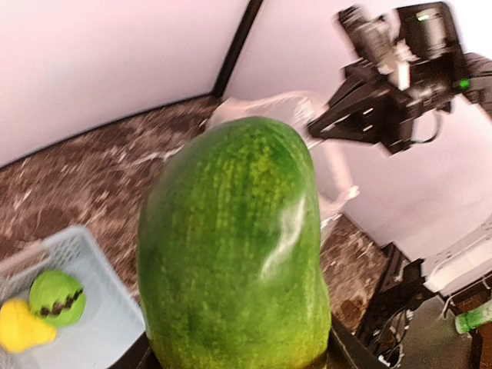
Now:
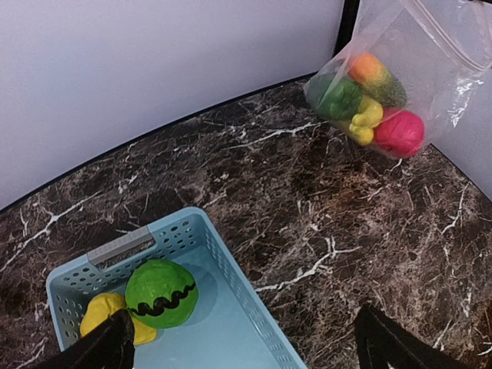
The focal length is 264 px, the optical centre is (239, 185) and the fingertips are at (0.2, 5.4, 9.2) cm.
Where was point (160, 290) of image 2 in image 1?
[56, 295]
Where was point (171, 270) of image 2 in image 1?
[62, 279]
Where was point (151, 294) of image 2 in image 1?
[50, 299]
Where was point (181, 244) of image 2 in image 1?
[69, 256]
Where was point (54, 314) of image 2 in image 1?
out of view
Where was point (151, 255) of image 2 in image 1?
[46, 266]
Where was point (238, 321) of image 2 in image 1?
[120, 319]
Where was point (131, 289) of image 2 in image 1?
[34, 295]
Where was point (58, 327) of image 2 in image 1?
out of view
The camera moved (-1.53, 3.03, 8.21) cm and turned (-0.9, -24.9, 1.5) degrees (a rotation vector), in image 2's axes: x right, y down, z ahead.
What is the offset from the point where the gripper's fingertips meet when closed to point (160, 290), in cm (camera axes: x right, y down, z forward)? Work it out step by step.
Match in image 1: (56, 295)
Lens distortion: too large to triangulate
Depth by eye ≈ 24.1 cm
Right of the camera ≈ -7.9 cm
Down from the camera ≈ 10.4 cm
From the fingertips = (right, down, depth) - fingertips = (-7.9, 10.4, 24.1) - (0.2, 5.4, 9.2) = (-8.1, 5.0, 14.9) cm
Between the fingers? no
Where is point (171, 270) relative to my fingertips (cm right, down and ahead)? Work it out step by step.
Match in image 1: (62, 279)
Lens distortion: too large to triangulate
Depth by eye ≈ 26.1 cm
Right of the camera ≈ -7.2 cm
Down from the camera ≈ 8.9 cm
From the fingertips = (right, down, depth) - fingertips = (-7.2, 8.9, 26.1) - (0.2, 5.4, 9.2) = (-7.4, 3.5, 16.9) cm
Between the fingers? no
